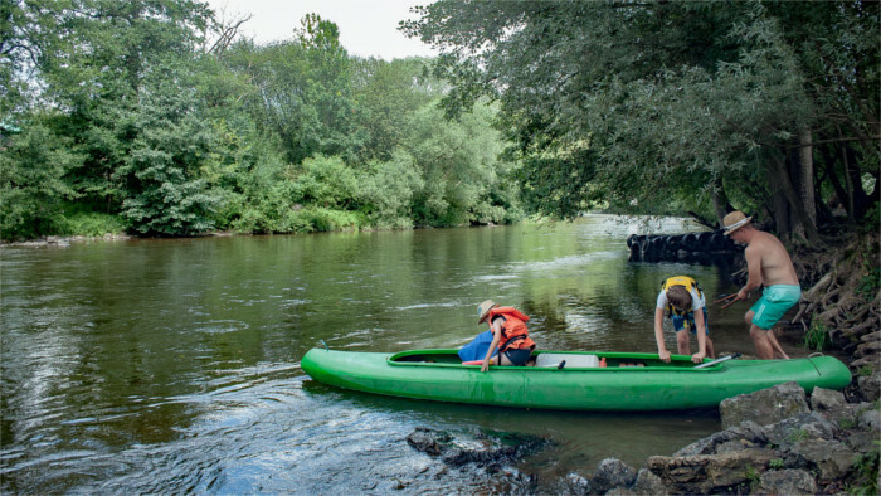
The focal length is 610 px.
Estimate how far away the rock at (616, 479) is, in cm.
425.8
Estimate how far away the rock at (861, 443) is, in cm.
362.1
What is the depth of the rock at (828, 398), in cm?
473.8
